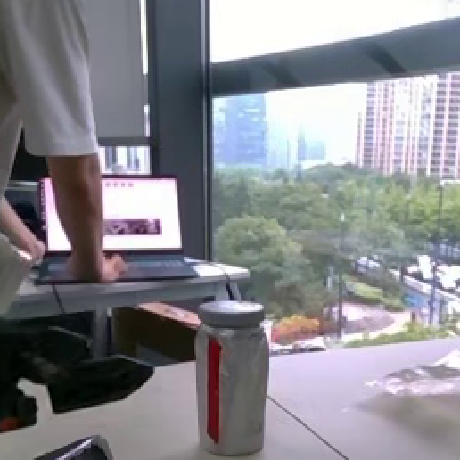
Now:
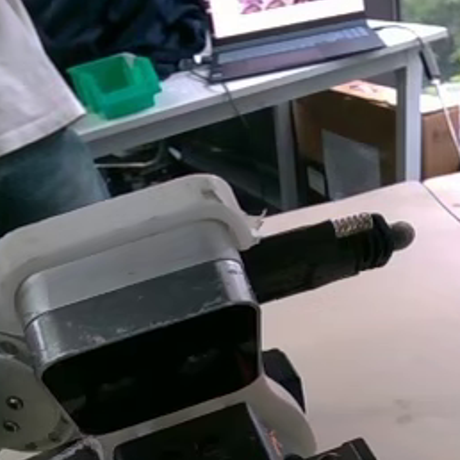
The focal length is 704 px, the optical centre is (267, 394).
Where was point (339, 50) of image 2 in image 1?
[158, 274]
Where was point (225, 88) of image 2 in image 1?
[53, 288]
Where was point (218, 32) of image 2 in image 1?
[50, 246]
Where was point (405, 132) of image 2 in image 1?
hidden
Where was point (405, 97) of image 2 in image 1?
hidden
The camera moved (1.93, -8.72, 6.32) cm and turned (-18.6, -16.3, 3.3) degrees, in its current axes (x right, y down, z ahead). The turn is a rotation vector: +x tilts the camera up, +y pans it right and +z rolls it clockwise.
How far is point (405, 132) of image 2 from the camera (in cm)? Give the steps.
In image 1: hidden, so can't triangulate
Estimated depth ≈ 134.5 cm
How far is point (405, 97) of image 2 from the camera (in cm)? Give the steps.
In image 1: hidden, so can't triangulate
Estimated depth ≈ 128.8 cm
